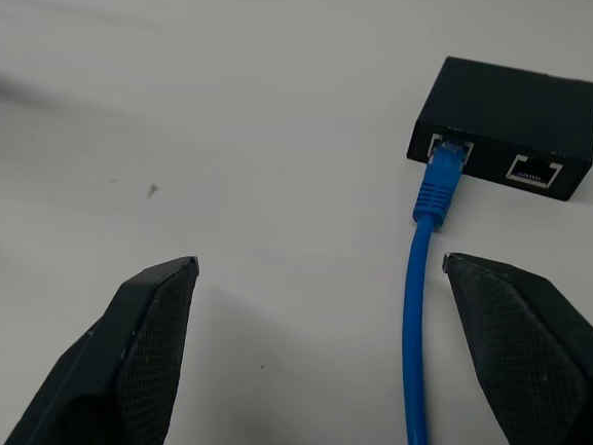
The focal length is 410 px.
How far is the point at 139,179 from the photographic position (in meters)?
0.164

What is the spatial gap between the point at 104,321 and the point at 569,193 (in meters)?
0.151

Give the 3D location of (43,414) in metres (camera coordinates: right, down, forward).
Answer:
(-0.035, 0.027, 0.054)

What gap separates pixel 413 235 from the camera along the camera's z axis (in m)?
0.141

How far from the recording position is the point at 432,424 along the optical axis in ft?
0.342

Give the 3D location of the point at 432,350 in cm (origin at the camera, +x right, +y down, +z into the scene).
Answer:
(3.8, 3.6, 11.6)

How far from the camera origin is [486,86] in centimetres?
15.7

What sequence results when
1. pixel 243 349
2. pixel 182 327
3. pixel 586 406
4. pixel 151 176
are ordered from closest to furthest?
1. pixel 586 406
2. pixel 182 327
3. pixel 243 349
4. pixel 151 176

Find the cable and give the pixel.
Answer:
(416, 326)

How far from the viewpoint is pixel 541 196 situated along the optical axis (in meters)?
0.151

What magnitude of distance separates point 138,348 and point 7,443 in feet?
0.065

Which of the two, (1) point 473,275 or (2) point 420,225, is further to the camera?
(2) point 420,225

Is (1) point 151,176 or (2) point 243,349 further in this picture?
(1) point 151,176

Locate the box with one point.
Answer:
(507, 124)

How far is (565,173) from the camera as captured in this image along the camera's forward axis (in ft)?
0.454

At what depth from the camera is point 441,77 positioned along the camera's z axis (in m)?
0.161

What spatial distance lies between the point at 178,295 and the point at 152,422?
2.6cm

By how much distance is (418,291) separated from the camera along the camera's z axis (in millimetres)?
119
